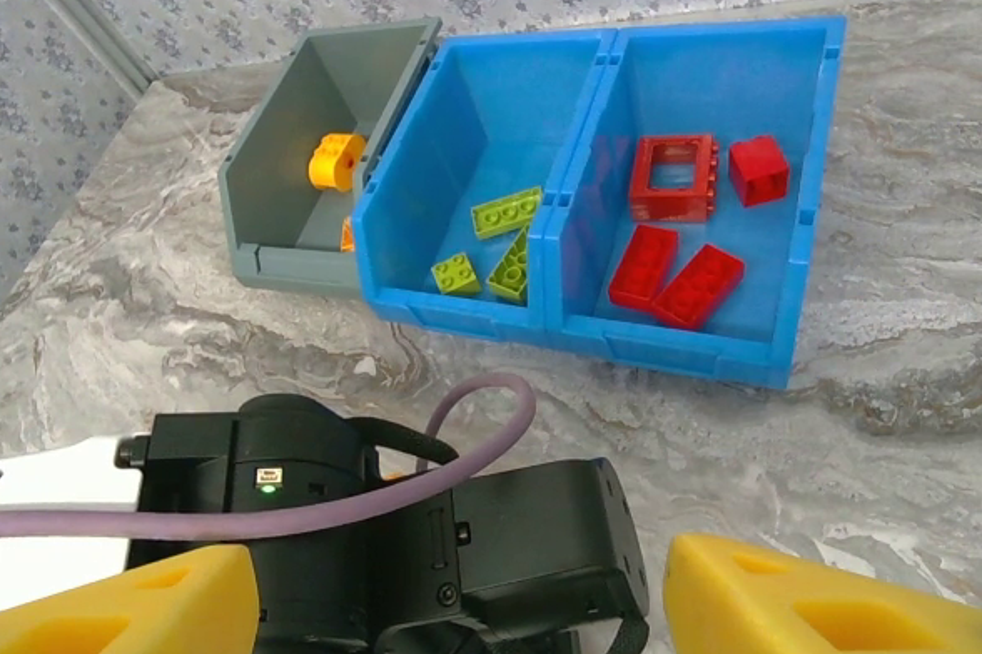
Would you say the small red plastic lego brick @ x=710, y=276 is less than 10 in from the gripper's fingertips? (Y/N) N
